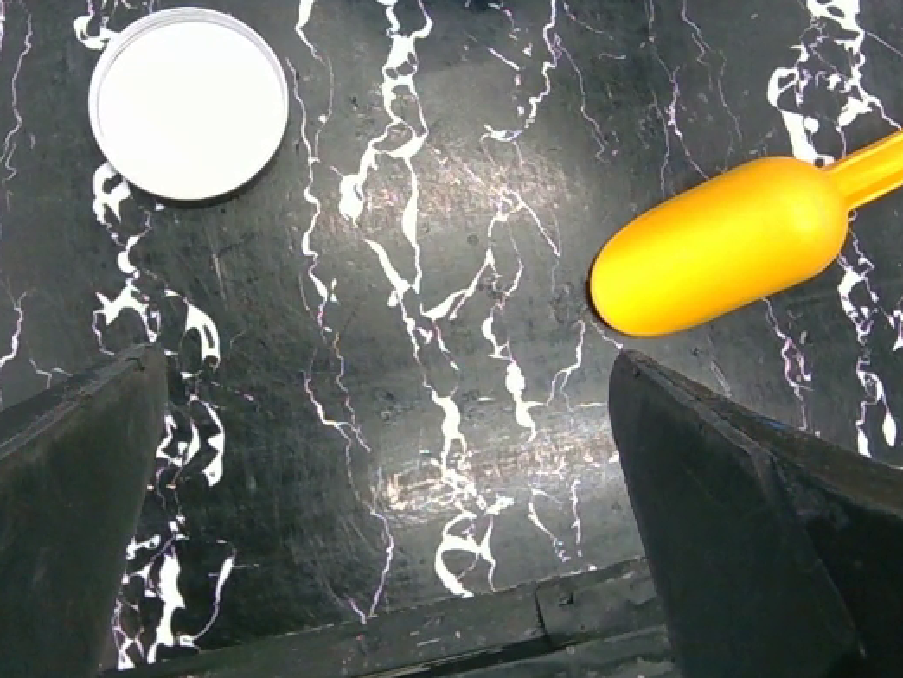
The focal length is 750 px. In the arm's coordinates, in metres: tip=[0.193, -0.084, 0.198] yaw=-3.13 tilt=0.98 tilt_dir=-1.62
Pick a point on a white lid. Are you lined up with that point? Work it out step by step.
White lid: at (189, 106)
Going straight down, the gripper lands at: (350, 357)
Offset right in the picture ≈ -0.074 m
Offset up in the picture ≈ 0.110 m
Picture right, in the arm's axes = (cos(yaw), sin(yaw)) = (cos(-3.13), sin(-3.13)) = (-1.000, -0.012)
Picture up, in the arm's axes = (-sin(yaw), cos(yaw)) = (0.012, -1.000)
Move = offset right · picture right + offset up · picture up = -0.074 · (-1.000, -0.012) + 0.110 · (0.012, -1.000) = (0.075, -0.109) m
Goal = tip + move = (0.193, -0.084) + (0.075, -0.109) = (0.268, -0.193) m
Distance to move = √(0.075² + (-0.109)²) = 0.132 m
Lined up (within 0.02 m)? 0.132 ≥ 0.02, so no
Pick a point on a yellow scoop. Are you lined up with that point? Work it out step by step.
Yellow scoop: at (749, 225)
Going straight down, the gripper lands at: (350, 357)
Offset right in the picture ≈ 0.167 m
Offset up in the picture ≈ 0.056 m
Picture right, in the arm's axes = (cos(yaw), sin(yaw)) = (cos(-3.13), sin(-3.13)) = (-1.000, -0.012)
Picture up, in the arm's axes = (-sin(yaw), cos(yaw)) = (0.012, -1.000)
Move = offset right · picture right + offset up · picture up = 0.167 · (-1.000, -0.012) + 0.056 · (0.012, -1.000) = (-0.166, -0.058) m
Goal = tip + move = (0.193, -0.084) + (-0.166, -0.058) = (0.027, -0.142) m
Distance to move = √((-0.166)² + (-0.058)²) = 0.176 m
Lined up (within 0.02 m)? 0.176 ≥ 0.02, so no
